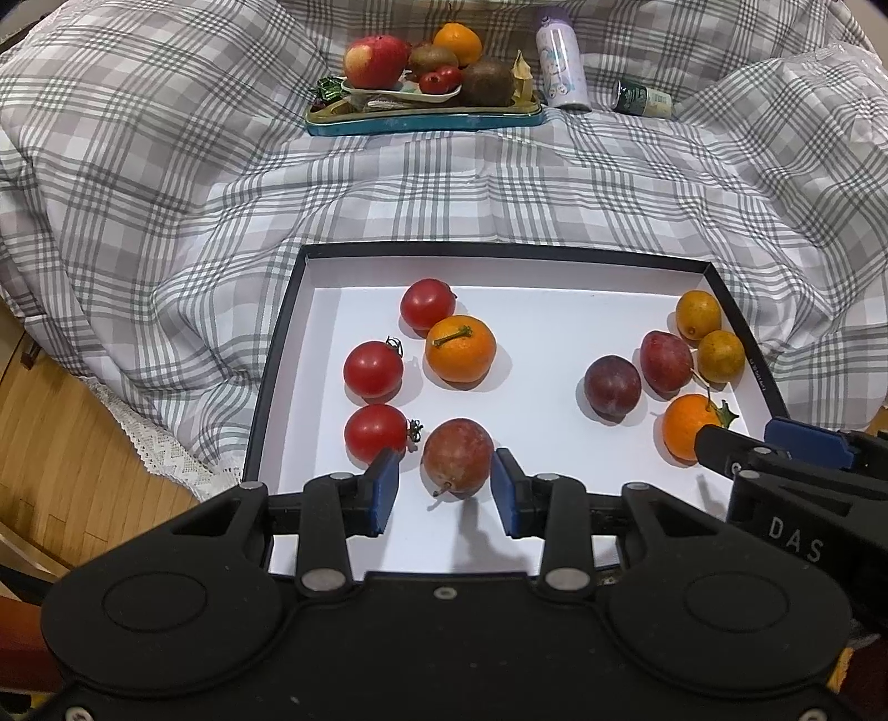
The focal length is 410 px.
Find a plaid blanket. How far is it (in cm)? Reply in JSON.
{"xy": [167, 194], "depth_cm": 34.7}
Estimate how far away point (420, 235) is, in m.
0.344
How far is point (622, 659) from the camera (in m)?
0.041
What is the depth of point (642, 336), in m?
0.295
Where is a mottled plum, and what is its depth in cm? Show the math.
Pixel: (457, 456)
Endpoints: (450, 494), (463, 418)
Size in pixels = √((463 - 450)² + (494 - 418)²) = 77 px
Actual size ≈ 4.1 cm
Depth = focal length × actual size / size in pixels = 410 × 4.1 / 77 = 21.8 cm
